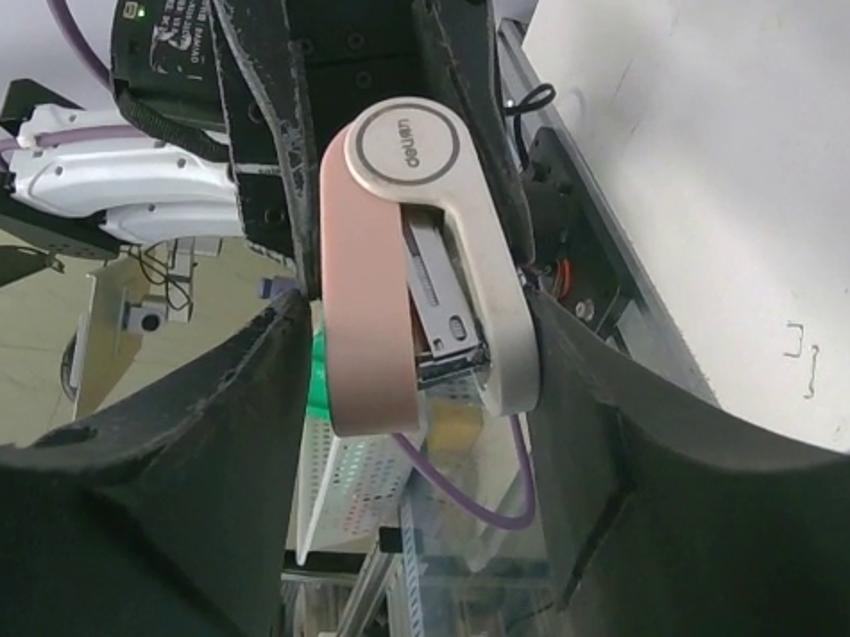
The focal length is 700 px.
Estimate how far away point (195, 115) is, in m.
0.28
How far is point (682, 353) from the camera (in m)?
0.34
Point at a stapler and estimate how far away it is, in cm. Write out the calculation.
Position in the image: (410, 224)
Endpoints: (401, 100), (434, 384)
Span in the image = √((434 − 401)² + (384 − 100)²) = 286 px
True span ≈ 5.8 cm
Distance = focal length × true span ÷ span in the image = 700 × 5.8 ÷ 286 = 14.2 cm
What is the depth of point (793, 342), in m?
0.28
